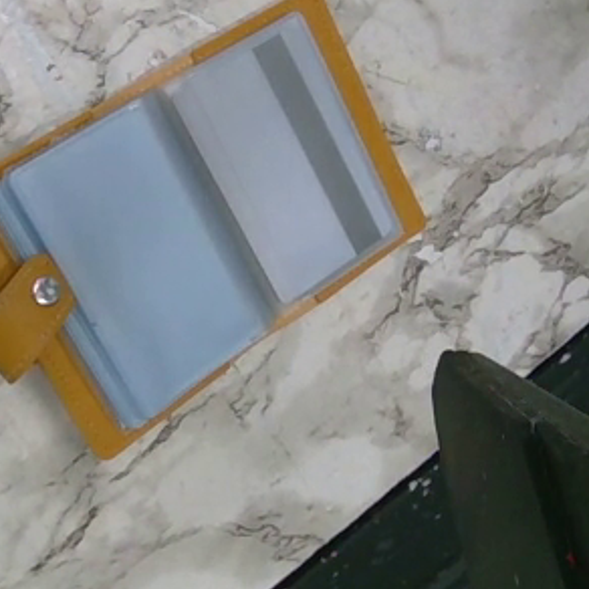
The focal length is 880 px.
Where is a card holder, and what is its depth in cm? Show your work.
Location: (210, 198)
Edge pixels: (108, 100), (251, 343)
Apparent size = sqrt((251 - 108)**2 + (343 - 100)**2) = 282 px
True size ~ 9.7 cm
Distance from the camera = focal length * true size / apparent size = 880 * 9.7 / 282 = 30.3 cm
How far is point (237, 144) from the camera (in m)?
0.306
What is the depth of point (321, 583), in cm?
34.6
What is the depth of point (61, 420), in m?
0.300
